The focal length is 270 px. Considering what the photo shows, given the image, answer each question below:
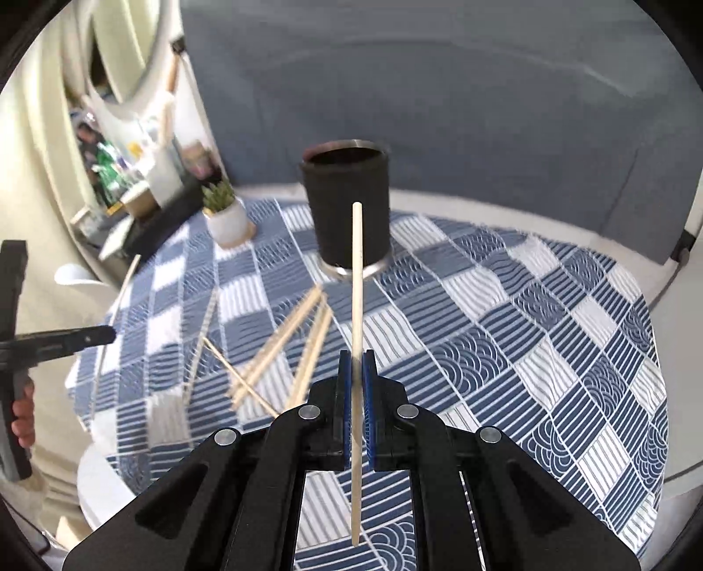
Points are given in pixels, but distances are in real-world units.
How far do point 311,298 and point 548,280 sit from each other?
0.354 meters

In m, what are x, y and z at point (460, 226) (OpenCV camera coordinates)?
(0.190, -0.113, 0.430)

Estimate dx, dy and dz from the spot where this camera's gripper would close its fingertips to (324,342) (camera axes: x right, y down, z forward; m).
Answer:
(-0.031, 0.022, 0.182)

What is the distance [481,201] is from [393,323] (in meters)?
0.328

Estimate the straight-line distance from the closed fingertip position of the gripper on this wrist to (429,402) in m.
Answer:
0.162

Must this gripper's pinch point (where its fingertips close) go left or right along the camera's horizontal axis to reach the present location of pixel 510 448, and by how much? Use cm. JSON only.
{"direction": "right", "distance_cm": 4.0}

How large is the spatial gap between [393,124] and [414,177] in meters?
0.112

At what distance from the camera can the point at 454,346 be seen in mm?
287

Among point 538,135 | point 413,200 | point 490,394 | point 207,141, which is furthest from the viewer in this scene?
point 207,141

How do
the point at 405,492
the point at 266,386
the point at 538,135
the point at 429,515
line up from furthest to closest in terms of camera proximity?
the point at 538,135 > the point at 266,386 > the point at 405,492 > the point at 429,515

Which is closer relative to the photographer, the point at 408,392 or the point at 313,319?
the point at 408,392

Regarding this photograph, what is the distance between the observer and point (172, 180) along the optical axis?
1.768ft

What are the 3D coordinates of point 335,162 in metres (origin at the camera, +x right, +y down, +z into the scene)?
(-0.020, -0.176, 0.337)

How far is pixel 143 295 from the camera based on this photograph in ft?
1.342

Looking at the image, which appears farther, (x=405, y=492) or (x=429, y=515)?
(x=405, y=492)

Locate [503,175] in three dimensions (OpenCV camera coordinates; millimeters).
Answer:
(278, -211, 402)

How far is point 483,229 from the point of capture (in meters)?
0.419

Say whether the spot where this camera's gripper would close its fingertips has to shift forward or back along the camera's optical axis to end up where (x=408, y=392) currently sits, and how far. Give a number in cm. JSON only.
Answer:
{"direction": "forward", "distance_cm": 13.0}

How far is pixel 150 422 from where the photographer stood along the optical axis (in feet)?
0.815

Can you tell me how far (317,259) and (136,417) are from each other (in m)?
0.362

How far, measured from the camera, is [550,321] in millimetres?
285

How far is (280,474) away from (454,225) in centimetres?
45.6

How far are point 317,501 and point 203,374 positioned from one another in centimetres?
20.6

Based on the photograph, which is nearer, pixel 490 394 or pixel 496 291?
pixel 490 394

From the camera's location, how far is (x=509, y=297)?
0.320 meters

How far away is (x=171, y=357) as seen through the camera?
0.314 m

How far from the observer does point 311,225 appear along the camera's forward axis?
47.2 centimetres
